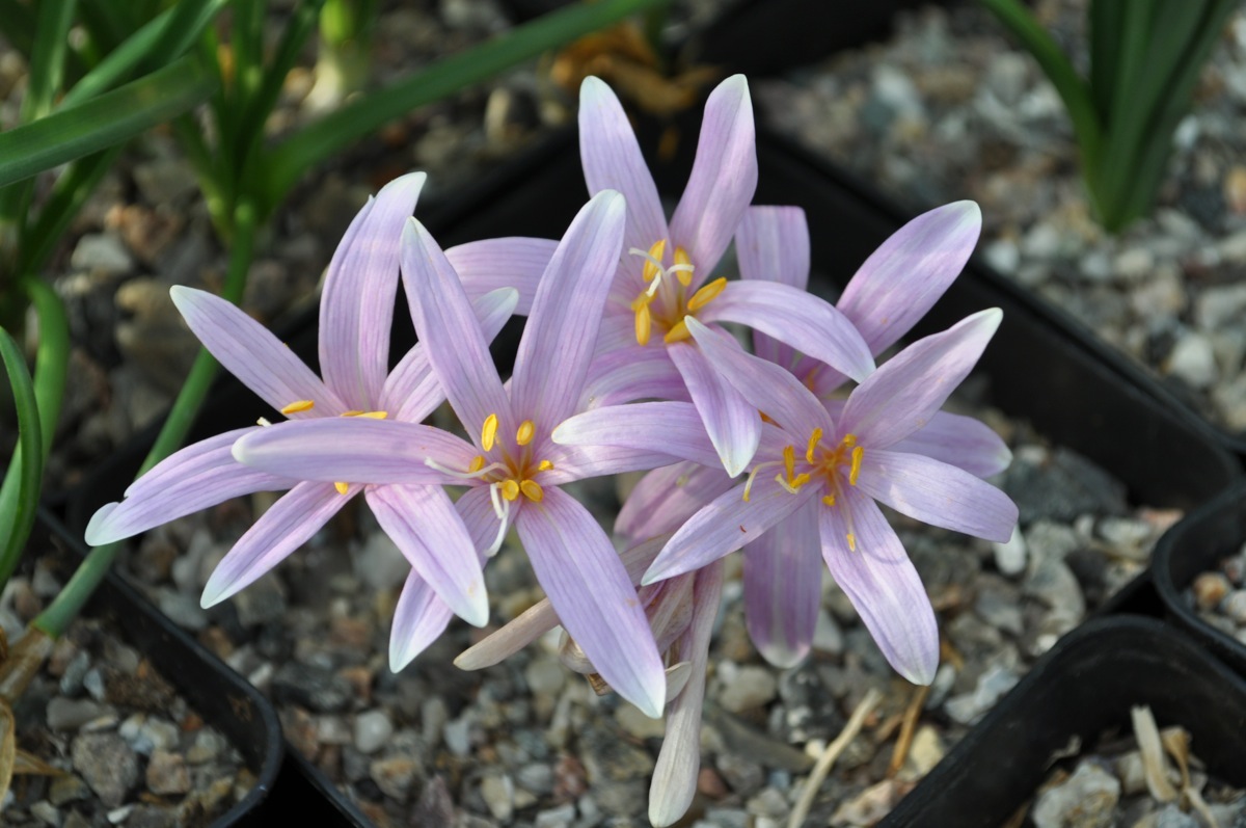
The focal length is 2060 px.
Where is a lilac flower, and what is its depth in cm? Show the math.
Pixel: (507, 439)
Opposite edges: (410, 222), (646, 712)
Span in the image = √((646 - 410)² + (712 - 222)²) = 544 px
True span ≈ 5.0 cm
Distance = focal length × true span / span in the image = 2060 × 5.0 / 544 = 18.9 cm
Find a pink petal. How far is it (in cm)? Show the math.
Pixel: (366, 294)
Opposite edges: (343, 399), (390, 182)
Span in the image = √((390 - 343)² + (399 - 182)²) = 222 px
True span ≈ 2.1 cm
Distance = focal length × true span / span in the image = 2060 × 2.1 / 222 = 19.5 cm
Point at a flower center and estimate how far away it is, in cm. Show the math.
Pixel: (816, 469)
Opposite edges: (749, 473), (860, 468)
Span in the image = √((860 - 749)² + (473 - 468)²) = 111 px
True span ≈ 1.1 cm
Distance = focal length × true span / span in the image = 2060 × 1.1 / 111 = 20.4 cm
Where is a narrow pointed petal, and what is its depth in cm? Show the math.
Pixel: (355, 452)
Opposite edges: (233, 447), (475, 454)
Span in the image = √((475 - 233)² + (454 - 447)²) = 242 px
True span ≈ 2.2 cm
Distance = focal length × true span / span in the image = 2060 × 2.2 / 242 = 18.7 cm
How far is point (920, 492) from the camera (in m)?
0.192
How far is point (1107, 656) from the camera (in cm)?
22.9
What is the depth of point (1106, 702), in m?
0.233
